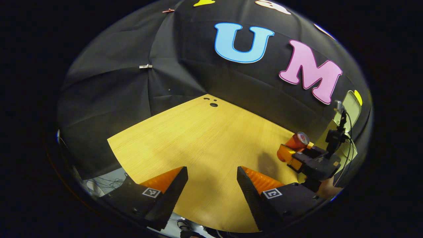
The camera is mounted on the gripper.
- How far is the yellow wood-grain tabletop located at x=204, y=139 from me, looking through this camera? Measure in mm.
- ~418 mm.
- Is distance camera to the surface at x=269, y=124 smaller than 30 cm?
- No.
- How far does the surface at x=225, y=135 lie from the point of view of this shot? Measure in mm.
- ~460 mm.
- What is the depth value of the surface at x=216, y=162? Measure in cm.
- ~33 cm.
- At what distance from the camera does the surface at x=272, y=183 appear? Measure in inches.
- ~3 in.
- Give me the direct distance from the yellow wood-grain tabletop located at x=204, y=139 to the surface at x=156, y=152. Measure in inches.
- ~8 in.
